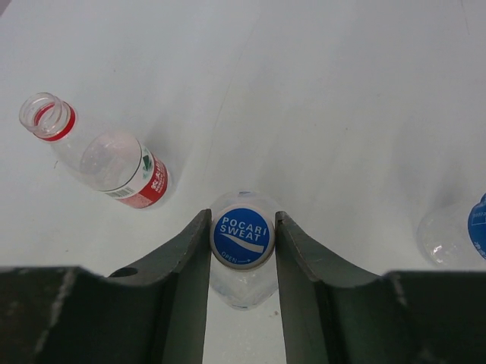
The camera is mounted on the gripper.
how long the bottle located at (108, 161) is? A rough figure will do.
Based on the photo, the length of the bottle located at (108, 161) is estimated at 16 centimetres.
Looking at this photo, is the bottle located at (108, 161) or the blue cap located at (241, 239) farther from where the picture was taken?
Seen from the camera, of the bottle located at (108, 161) and the blue cap located at (241, 239) the further one is the bottle.
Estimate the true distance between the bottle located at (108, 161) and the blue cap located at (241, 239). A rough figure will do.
Straight-line distance, the bottle located at (108, 161) to the blue cap located at (241, 239): 17 centimetres.
